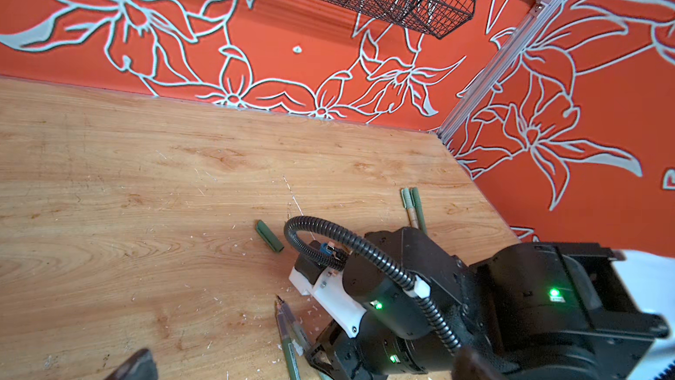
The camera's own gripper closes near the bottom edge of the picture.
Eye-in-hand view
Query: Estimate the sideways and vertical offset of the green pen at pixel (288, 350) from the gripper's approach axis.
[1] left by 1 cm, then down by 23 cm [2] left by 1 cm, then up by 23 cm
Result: [1] left by 1 cm, then down by 23 cm
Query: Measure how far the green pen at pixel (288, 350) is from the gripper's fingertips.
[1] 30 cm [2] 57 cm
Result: [1] 30 cm
